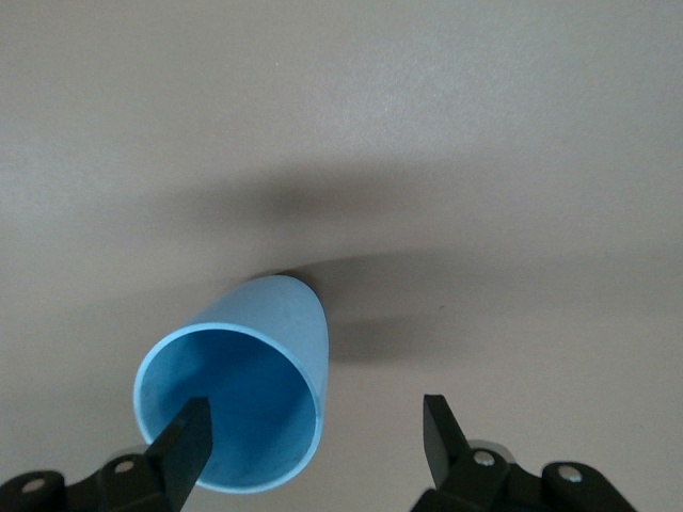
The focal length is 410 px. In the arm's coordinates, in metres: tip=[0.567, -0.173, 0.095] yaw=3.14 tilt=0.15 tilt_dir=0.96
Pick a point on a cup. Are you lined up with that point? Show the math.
Cup: at (252, 352)
Going straight down, the gripper lands at: (317, 404)
Gap right in the image ≈ -0.055 m
Gap up in the image ≈ -0.024 m (measured parallel to the ground, though from here the point appears above the landing spot)
Image right, in the arm's axes = (cos(yaw), sin(yaw)) = (cos(3.14), sin(3.14)) = (-1.000, 0.002)
Image up, in the arm's axes = (-sin(yaw), cos(yaw)) = (-0.002, -1.000)
Move = gap right × image right + gap up × image up = -0.055 × (-1.000, 0.002) + (-0.024) × (-0.002, -1.000) = (0.055, 0.024) m
New position = tip + move = (0.567, -0.173) + (0.055, 0.024) = (0.622, -0.149) m
Distance to move = √(0.055² + 0.024²) = 0.060 m
Lined up (within 0.02 m)? 0.060 ≥ 0.02, so no
